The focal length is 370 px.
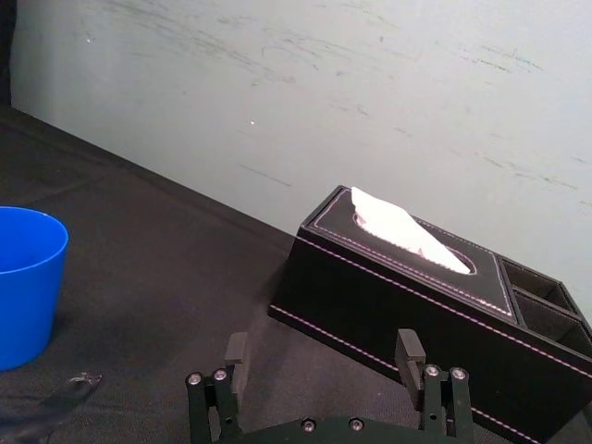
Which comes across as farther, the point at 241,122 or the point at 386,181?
the point at 241,122

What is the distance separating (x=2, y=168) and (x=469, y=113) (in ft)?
2.044

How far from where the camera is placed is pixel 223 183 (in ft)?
2.488

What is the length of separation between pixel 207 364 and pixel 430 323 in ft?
0.545

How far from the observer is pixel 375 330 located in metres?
0.290

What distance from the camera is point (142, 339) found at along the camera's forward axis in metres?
0.261

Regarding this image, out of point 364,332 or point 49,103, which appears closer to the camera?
point 364,332

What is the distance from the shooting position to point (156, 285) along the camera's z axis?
1.020 ft

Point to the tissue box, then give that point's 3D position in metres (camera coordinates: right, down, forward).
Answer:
[407,288], at (0.079, 0.044, 0.267)

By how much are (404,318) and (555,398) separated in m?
0.118

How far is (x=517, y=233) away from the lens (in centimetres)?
60.9

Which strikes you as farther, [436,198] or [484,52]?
[436,198]

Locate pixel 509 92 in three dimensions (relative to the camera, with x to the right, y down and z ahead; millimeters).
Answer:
(314, -203, 542)

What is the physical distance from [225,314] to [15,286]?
0.513 ft

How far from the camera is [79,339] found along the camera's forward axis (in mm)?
244

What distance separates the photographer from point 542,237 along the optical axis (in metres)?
0.599

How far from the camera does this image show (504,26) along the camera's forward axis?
51.6cm

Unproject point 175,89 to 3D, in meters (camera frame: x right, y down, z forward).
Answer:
(-0.247, -0.276, 0.721)
